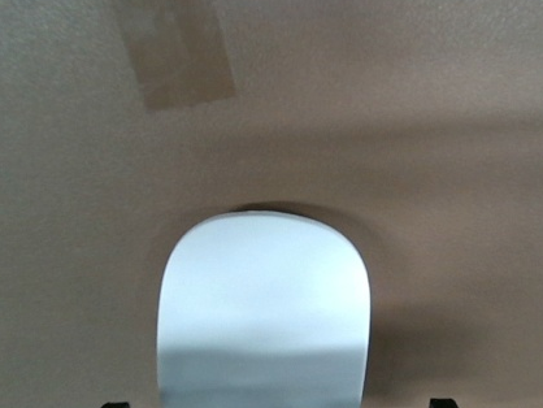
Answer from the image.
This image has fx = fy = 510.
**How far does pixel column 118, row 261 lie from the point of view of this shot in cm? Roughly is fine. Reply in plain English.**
Estimated at 16 cm.

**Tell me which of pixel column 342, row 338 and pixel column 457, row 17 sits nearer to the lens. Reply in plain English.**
That's pixel column 457, row 17.

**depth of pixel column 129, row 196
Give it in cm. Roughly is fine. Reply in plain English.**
Pixel column 129, row 196 sits about 15 cm away.

